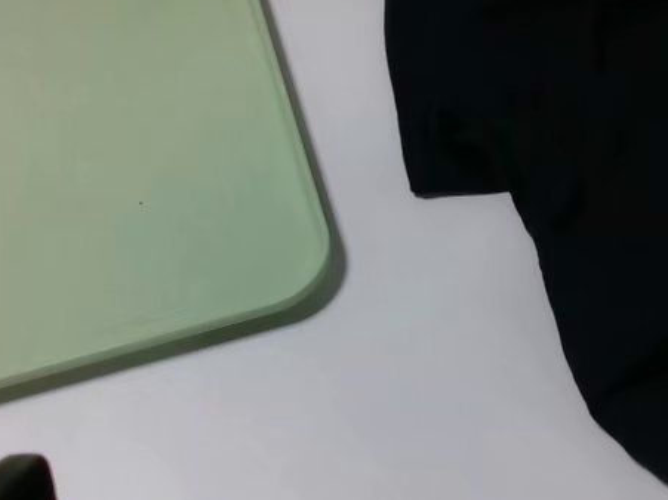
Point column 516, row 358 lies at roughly 38.5 centimetres from the camera.
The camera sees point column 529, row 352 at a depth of 38.6 centimetres.
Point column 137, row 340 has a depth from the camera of 40.5 centimetres.
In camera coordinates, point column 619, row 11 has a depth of 49.1 centimetres.
